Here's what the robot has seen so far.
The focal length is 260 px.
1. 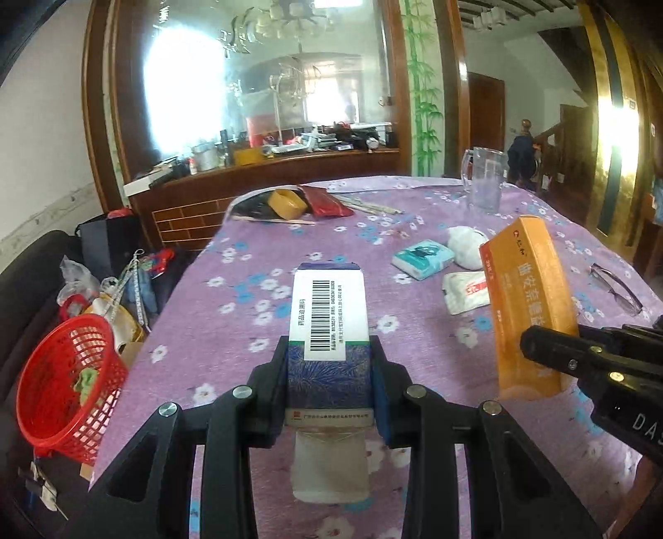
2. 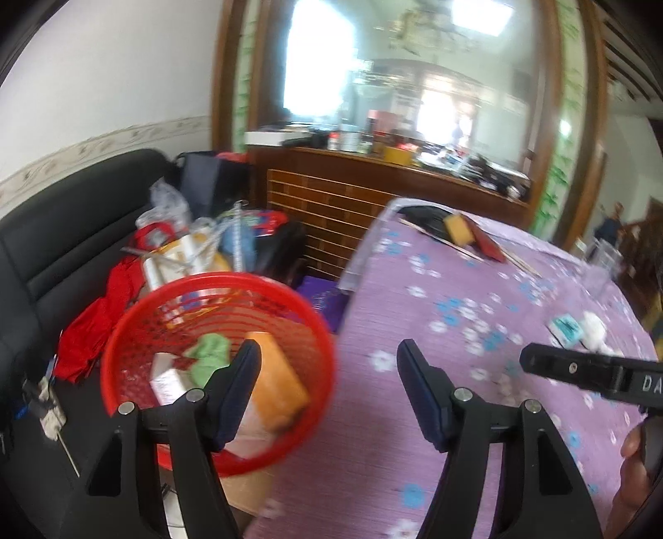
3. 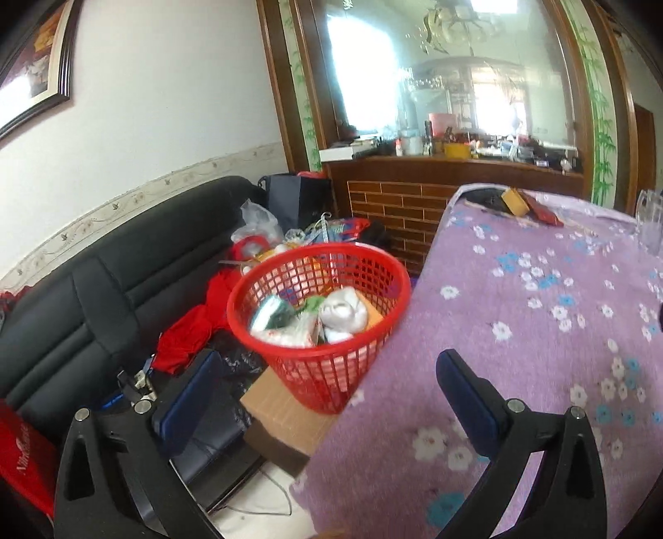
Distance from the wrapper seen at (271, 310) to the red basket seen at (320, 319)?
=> 7.0 centimeters
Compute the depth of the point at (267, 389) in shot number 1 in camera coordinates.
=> 8.0 centimeters
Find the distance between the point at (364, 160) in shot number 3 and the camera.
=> 105.5 centimeters
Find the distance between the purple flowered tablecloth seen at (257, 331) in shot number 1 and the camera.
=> 25.5 centimeters
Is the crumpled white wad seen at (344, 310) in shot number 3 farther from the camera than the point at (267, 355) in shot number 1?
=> yes
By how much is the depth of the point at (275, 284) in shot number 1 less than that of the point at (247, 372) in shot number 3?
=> 28.5 centimeters
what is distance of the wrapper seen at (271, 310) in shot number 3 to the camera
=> 27.6 centimeters
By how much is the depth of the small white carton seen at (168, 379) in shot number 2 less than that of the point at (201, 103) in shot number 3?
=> 82.5 centimeters
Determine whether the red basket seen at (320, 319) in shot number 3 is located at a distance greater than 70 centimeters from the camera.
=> no
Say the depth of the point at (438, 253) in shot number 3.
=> 37.0 centimeters
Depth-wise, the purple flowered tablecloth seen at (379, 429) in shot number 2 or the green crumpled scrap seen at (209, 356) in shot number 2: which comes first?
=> the purple flowered tablecloth
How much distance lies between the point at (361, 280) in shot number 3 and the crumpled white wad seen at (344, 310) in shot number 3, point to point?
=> 8.0 centimeters
